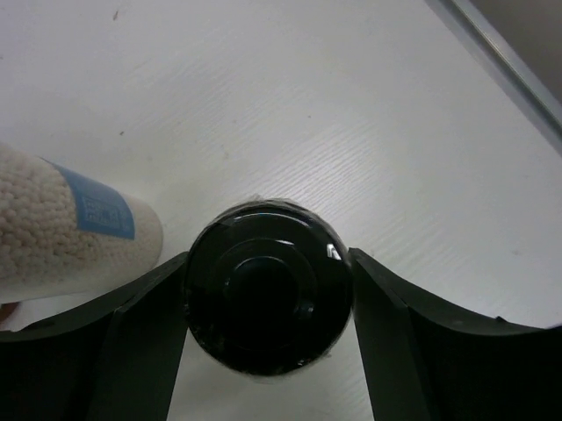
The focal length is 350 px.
**How wide do my fingers need to spread to hold the black-lidded jar located at x=268, y=293?**
5.3 cm

**Depth of the black-lidded jar located at x=268, y=293 from the viewer?**
10.7 cm

**How far is the white-lidded jar located at x=75, y=236 from me, looking through this camera?**
13.1 cm

